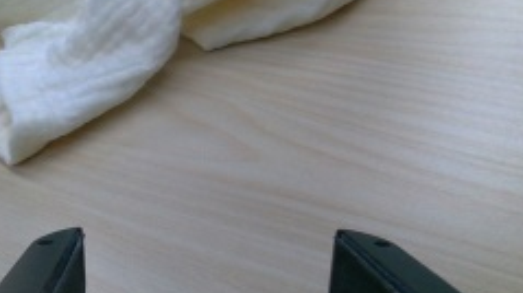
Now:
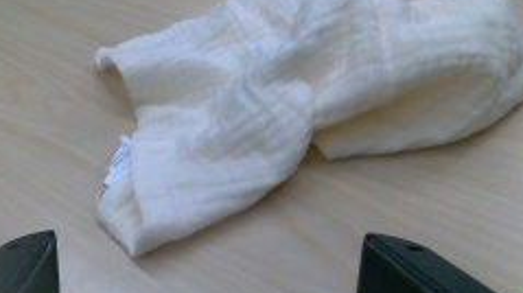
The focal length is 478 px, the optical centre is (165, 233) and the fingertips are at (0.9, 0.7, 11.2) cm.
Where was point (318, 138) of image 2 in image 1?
[191, 28]
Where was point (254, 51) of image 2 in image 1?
out of view
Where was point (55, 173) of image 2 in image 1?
out of view
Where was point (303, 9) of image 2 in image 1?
out of view
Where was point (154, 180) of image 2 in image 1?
[23, 84]
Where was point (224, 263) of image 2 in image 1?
[110, 156]
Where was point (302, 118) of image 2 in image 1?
out of view
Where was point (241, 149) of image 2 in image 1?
[112, 42]
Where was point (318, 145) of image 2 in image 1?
[193, 37]
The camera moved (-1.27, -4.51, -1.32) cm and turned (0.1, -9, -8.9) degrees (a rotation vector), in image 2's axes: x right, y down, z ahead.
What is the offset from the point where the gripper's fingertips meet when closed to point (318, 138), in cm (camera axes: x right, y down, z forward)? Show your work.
Same point in image 1: (191, 28)
Lens distortion: small
With the camera's turn undone = (191, 28) rotated by (-0.1, 9, 8.9) degrees = (300, 36)
Parallax in y = 36 - 138 = -102 px
Pixels from centre = 36 - 233 = -197 px
Depth = (focal length * move down - pixels from centre * move ahead) / parallax = (478 * (-4.51) - (-197) * (-1.32)) / (-102) = (-2155.78 - 260.04) / (-102) = -2415.82 / (-102) = 23.7 cm
Right of the camera = (x - centre x) * depth / focal length = (318 - 165) * 23.7 / 478 = 7.6 cm
Down from the camera = (y - centre y) * depth / focal length = (138 - 233) * 23.7 / 478 = -4.7 cm
From the fingertips = (right, down, depth) - fingertips = (7.6, -4.7, 23.7) - (0.9, 0.7, 11.2) = (6.7, -5.4, 12.5) cm
Between the fingers? no
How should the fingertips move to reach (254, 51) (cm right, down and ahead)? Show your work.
Same point in image 1: out of view, so can't triangulate
Depth by eye ~ 27.0 cm
Right of the camera = (x - centre x) * depth / focal length = (254 - 165) * 27.0 / 478 = 5.0 cm
Down from the camera = (y - centre y) * depth / focal length = (51 - 233) * 27.0 / 478 = -10.3 cm
From the fingertips = (right, down, depth) - fingertips = (5.0, -10.3, 27.0) - (0.9, 0.7, 11.2) = (4.1, -11.0, 15.8) cm
Between the fingers? no
